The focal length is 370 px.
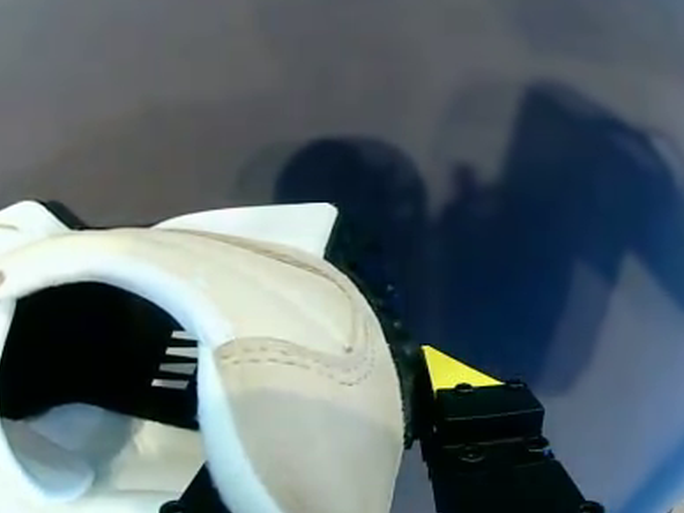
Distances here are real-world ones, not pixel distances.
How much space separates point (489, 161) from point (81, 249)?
0.571 ft

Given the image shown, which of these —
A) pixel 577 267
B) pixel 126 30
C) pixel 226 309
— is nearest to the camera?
pixel 226 309

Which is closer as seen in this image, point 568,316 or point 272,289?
point 272,289

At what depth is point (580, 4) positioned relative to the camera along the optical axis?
6.36 inches

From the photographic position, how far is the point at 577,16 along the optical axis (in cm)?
16.3

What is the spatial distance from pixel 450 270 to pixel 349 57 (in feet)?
0.38

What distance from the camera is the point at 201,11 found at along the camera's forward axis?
0.489 feet

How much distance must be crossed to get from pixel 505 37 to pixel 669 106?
15.2 centimetres

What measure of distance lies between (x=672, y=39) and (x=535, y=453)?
1.068ft

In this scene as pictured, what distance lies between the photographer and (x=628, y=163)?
0.18 metres

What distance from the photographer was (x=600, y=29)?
0.540 feet

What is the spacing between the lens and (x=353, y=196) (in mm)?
167

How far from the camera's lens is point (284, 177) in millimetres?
164

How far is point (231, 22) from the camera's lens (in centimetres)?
15.1

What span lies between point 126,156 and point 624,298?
0.30 m

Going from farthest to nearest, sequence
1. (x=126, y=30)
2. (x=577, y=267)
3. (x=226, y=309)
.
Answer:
1. (x=577, y=267)
2. (x=126, y=30)
3. (x=226, y=309)

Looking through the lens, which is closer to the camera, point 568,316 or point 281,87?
point 281,87

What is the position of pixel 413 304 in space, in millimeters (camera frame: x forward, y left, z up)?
(177, -34, -23)

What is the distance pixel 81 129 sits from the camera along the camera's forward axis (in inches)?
5.97

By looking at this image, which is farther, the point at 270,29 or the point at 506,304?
the point at 506,304

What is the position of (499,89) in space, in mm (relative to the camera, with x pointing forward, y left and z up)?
(166, -81, 86)

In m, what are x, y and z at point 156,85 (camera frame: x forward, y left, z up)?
(0.153, 0.094, 0.080)

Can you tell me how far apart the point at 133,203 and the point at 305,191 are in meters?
0.09
